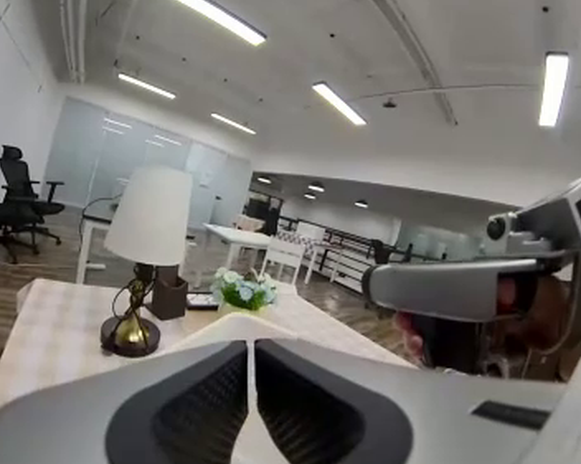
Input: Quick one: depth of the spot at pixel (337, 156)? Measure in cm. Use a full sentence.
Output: From where the picture was taken, the spot at pixel (337, 156) is about 520.5 cm away.
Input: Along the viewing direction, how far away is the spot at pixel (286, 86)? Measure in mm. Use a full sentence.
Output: The z-distance from the camera to the spot at pixel (286, 86) is 4567 mm.
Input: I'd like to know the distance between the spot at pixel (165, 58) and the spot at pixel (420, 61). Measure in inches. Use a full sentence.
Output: The actual distance between the spot at pixel (165, 58) and the spot at pixel (420, 61) is close to 184.2 in.
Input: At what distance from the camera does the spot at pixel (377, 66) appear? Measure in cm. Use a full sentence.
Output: Relative to the camera, the spot at pixel (377, 66) sits at a depth of 320.5 cm.
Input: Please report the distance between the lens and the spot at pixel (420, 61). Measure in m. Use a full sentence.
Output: In camera coordinates, the spot at pixel (420, 61) has a depth of 2.542 m.
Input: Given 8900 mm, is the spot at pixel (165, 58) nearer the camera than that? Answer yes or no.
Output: yes
